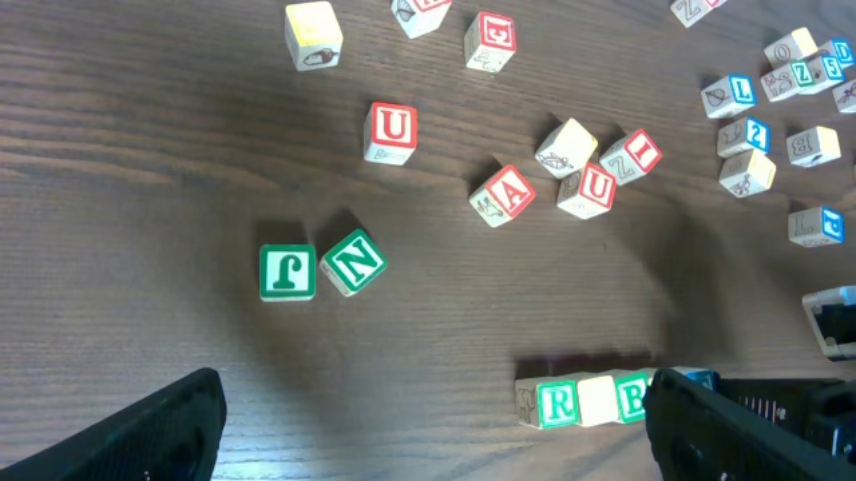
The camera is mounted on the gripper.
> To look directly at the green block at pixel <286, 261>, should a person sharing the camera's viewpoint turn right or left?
left
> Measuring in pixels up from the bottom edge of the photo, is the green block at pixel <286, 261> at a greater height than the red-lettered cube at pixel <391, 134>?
no
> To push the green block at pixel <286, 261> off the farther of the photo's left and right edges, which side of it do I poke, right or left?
left
